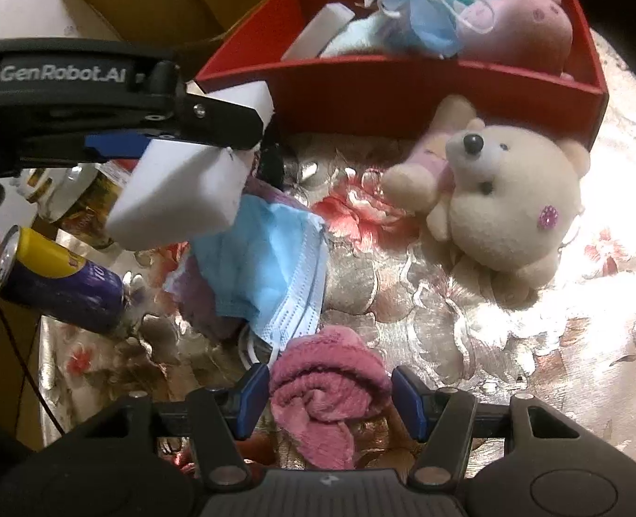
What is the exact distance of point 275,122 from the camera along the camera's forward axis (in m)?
0.25

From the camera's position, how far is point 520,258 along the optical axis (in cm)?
14.4

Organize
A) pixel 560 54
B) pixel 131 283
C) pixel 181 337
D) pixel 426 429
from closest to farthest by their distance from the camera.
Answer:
pixel 426 429, pixel 560 54, pixel 181 337, pixel 131 283

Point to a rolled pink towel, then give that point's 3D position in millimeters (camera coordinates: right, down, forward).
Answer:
(327, 388), at (4, 54, 139)

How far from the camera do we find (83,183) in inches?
9.07

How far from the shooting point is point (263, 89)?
167 mm

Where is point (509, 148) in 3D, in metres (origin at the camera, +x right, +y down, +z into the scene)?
(0.094, -0.057, 0.149)

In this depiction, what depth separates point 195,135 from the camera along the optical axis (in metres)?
0.10

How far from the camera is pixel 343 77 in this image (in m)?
0.20

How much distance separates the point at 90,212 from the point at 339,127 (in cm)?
21.3

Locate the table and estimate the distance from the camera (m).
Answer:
(606, 341), 0.135 m

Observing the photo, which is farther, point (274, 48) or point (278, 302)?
point (274, 48)

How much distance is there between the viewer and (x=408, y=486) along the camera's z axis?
0.168 ft

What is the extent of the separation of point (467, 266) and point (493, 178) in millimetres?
55

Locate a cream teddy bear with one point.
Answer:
(503, 200)

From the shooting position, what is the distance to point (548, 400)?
0.14 metres

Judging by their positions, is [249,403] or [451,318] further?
[451,318]

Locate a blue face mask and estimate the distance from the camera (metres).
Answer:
(271,257), 0.186 metres

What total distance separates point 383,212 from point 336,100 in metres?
0.08

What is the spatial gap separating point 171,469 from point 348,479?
0.108 ft

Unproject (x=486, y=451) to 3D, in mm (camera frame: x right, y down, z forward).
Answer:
(82, 92, 136)
